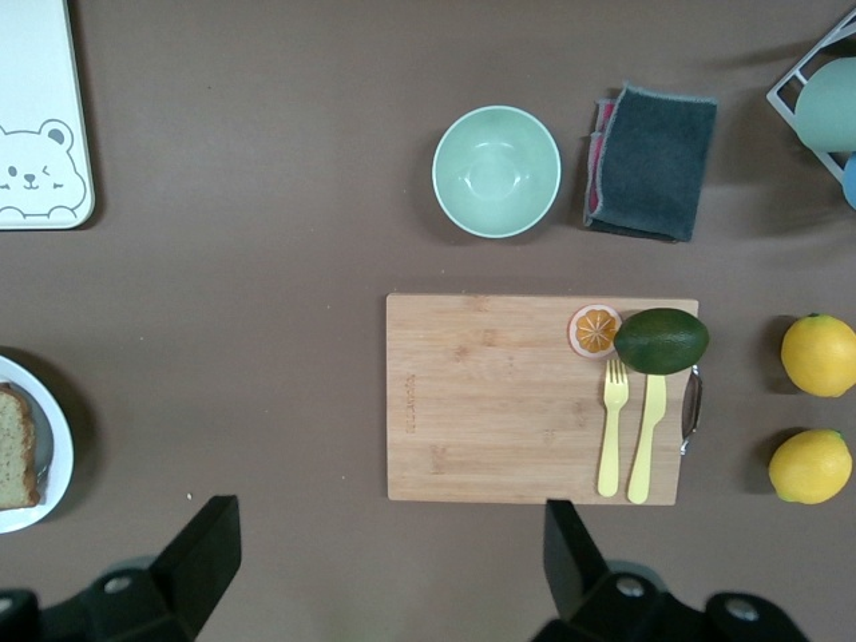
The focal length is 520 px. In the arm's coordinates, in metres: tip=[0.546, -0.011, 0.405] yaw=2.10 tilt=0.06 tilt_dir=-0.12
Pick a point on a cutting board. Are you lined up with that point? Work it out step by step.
Cutting board: pixel (495, 407)
Where the gripper would land: (431, 317)
Gap right in the image ≈ 0.068 m
Gap up in the image ≈ -0.101 m
Image right, in the arm's axes = (cos(yaw), sin(yaw)) = (cos(2.10), sin(2.10)) = (-0.505, 0.863)
Image up, in the arm's axes = (-sin(yaw), cos(yaw)) = (-0.863, -0.505)
Move = gap right × image right + gap up × image up = 0.068 × (-0.505, 0.863) + (-0.101) × (-0.863, -0.505) = (0.053, 0.110) m
Goal = tip + move = (0.546, -0.011) + (0.053, 0.110) = (0.599, 0.099) m
Distance to move = √(0.053² + 0.110²) = 0.122 m
Lined up (within 0.02 m)? 0.122 ≥ 0.02, so no
